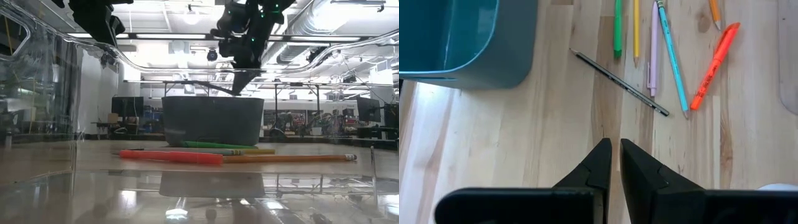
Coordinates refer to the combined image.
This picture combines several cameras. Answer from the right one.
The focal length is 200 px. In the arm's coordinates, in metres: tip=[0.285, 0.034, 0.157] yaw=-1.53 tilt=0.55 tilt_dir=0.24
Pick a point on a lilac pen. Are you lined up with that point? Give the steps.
Lilac pen: pixel (654, 50)
Where the gripper would land: (623, 151)
Gap right in the picture ≈ 0.048 m
Gap up in the picture ≈ 0.142 m
Picture right, in the arm's axes = (cos(yaw), sin(yaw)) = (cos(-1.53), sin(-1.53)) = (0.041, -0.999)
Picture up, in the arm's axes = (-sin(yaw), cos(yaw)) = (0.999, 0.041)
Move = gap right × picture right + gap up × picture up = 0.048 × (0.041, -0.999) + 0.142 × (0.999, 0.041) = (0.144, -0.042) m
Goal = tip + move = (0.285, 0.034) + (0.144, -0.042) = (0.429, -0.008) m
Distance to move = √(0.144² + (-0.042)²) = 0.150 m
Lined up (within 0.02 m)? 0.150 ≥ 0.02, so no
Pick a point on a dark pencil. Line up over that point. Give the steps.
Dark pencil: pixel (621, 84)
Where the gripper would land: (623, 151)
Gap right in the picture ≈ -0.001 m
Gap up in the picture ≈ 0.095 m
Picture right, in the arm's axes = (cos(yaw), sin(yaw)) = (cos(-1.53), sin(-1.53)) = (0.041, -0.999)
Picture up, in the arm's axes = (-sin(yaw), cos(yaw)) = (0.999, 0.041)
Move = gap right × picture right + gap up × picture up = -0.001 × (0.041, -0.999) + 0.095 × (0.999, 0.041) = (0.095, 0.005) m
Goal = tip + move = (0.285, 0.034) + (0.095, 0.005) = (0.380, 0.039) m
Distance to move = √(0.095² + 0.005²) = 0.095 m
Already lined up (within 0.02 m)? 0.095 ≥ 0.02, so no
